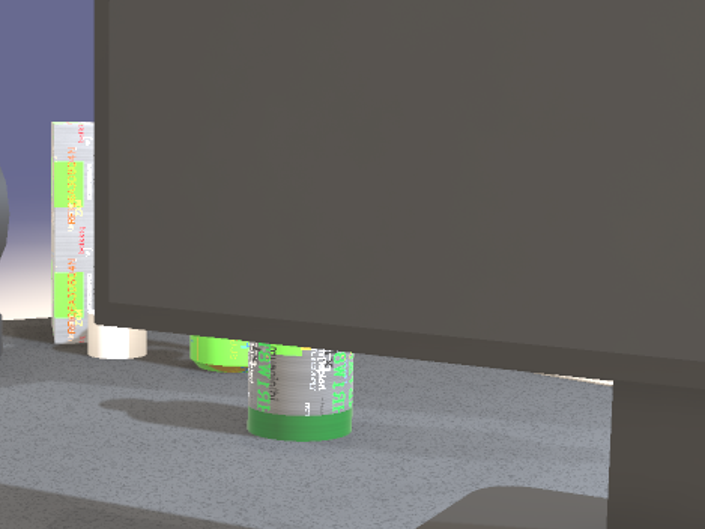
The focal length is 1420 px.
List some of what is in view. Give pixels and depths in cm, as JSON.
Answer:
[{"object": "cylinder", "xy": [114, 341], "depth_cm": 104.6}]

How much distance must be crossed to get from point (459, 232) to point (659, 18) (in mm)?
119

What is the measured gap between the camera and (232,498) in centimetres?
69.1

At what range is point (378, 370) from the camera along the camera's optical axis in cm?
102.8

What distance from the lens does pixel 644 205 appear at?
56.2 cm

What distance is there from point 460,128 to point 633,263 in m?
0.09

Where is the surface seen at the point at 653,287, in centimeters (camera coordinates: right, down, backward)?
(11.9, 0.9, -56.4)

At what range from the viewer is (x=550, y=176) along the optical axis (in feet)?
1.90

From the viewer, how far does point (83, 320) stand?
3.628 ft

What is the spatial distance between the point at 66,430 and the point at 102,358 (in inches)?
9.03

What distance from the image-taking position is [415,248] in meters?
0.61

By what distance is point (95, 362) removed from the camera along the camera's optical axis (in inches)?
40.58

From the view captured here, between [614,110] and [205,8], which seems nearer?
[614,110]

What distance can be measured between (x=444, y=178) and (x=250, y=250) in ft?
0.33

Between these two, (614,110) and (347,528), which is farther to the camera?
(347,528)

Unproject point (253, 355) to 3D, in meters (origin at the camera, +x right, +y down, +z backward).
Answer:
(-0.057, 0.053, -0.819)

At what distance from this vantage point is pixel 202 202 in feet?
2.14
